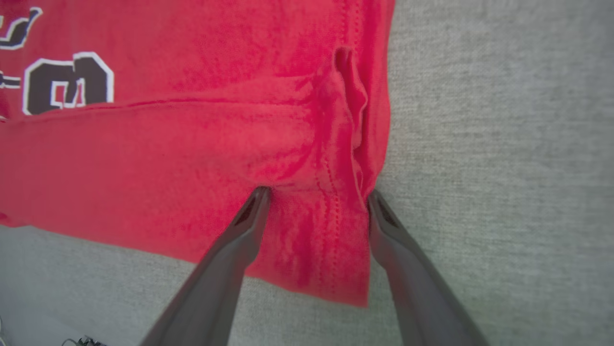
Q1. The garment at (168, 144) closer than 20 centimetres to the lens? Return JSON.
A1. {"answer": true}

Q2. What's the range from the camera to the spot at pixel (564, 312)? Use cm. No need to be exact. Return JSON.
A2. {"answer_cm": 8}

Q3. From the camera, how far is the spot at pixel (501, 154)? Use cm. No need to be exact. Return JSON.
A3. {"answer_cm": 8}

Q4. For my depth test, please say which of the spot at pixel (490, 244) and the spot at pixel (112, 45) is the farther object. Return JSON.
A4. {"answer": "spot at pixel (112, 45)"}

